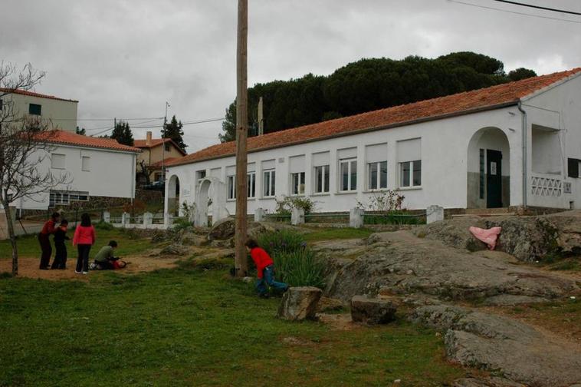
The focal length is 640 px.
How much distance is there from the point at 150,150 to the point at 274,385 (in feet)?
229

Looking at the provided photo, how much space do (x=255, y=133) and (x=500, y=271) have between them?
45261mm

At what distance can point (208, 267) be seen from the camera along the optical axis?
53.7 ft

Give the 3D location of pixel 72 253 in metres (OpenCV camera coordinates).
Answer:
(-7.46, 2.03, 22.03)

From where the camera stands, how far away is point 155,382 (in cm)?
645

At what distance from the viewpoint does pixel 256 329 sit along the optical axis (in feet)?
29.6

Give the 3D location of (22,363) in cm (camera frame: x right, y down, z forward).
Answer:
(-299, 189, 718)

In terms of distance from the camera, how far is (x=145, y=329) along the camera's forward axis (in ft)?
29.4

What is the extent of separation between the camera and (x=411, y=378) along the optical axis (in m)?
6.58

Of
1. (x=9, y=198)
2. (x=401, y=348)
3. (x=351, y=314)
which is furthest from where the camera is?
(x=9, y=198)

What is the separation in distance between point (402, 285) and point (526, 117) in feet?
40.7

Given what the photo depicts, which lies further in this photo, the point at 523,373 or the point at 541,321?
the point at 541,321

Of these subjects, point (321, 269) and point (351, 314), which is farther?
point (321, 269)

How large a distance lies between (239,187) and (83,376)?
26.3 feet

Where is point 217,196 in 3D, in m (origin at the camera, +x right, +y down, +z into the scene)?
(-2.88, 0.11, 25.34)

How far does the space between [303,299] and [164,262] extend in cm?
858

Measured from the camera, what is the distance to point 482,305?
1003cm

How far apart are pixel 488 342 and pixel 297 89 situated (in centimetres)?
4402

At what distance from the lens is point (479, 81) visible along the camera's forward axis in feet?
144

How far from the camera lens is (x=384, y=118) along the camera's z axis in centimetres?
2648

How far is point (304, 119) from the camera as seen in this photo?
48656mm

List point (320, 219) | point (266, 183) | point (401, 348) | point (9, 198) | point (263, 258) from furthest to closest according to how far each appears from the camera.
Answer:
point (266, 183)
point (320, 219)
point (9, 198)
point (263, 258)
point (401, 348)

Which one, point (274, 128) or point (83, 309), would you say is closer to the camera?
point (83, 309)
